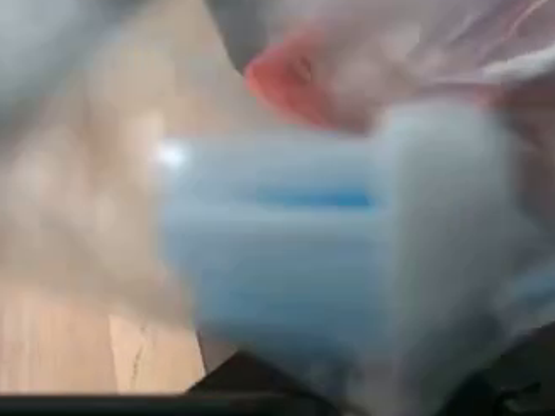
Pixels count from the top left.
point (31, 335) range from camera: 371 millimetres
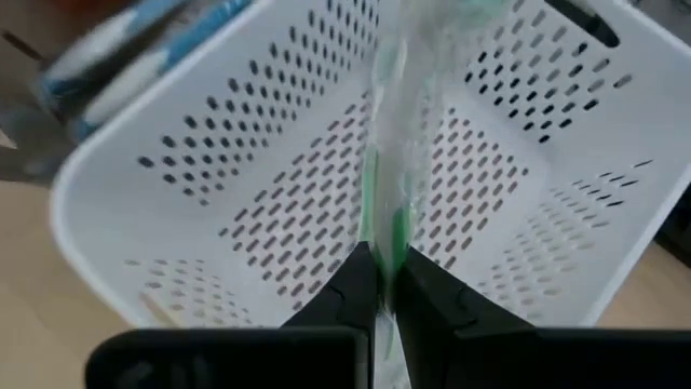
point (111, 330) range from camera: 175 millimetres
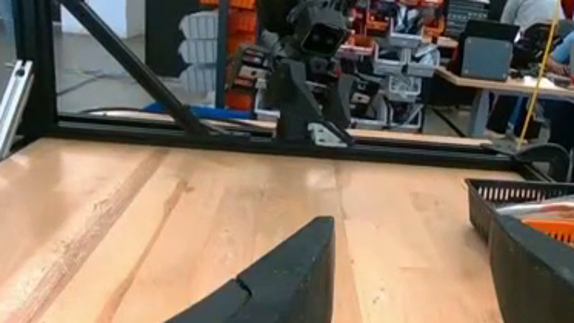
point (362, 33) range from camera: 2311 millimetres
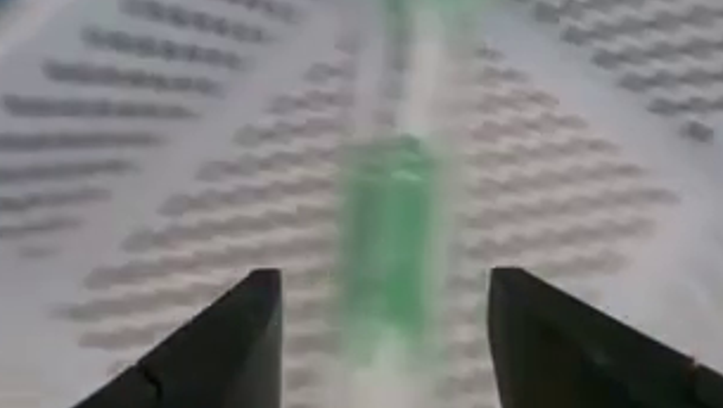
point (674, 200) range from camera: 228 millimetres
